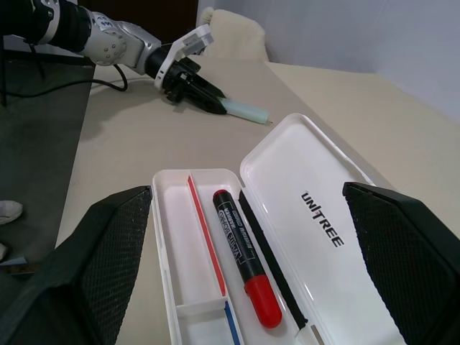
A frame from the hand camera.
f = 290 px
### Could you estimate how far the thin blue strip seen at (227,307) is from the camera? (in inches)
8 in

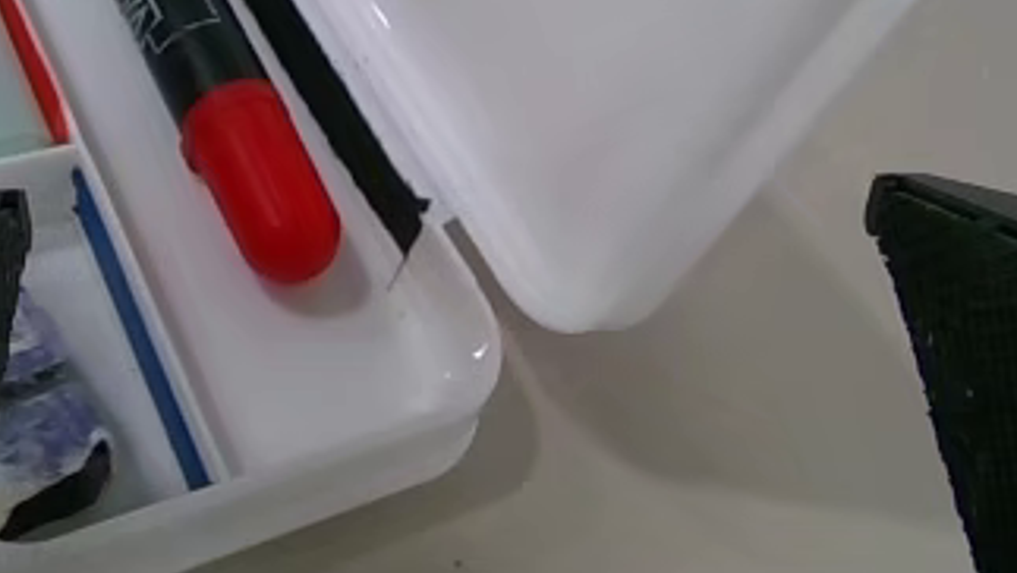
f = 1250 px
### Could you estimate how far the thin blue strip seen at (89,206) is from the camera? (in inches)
8 in

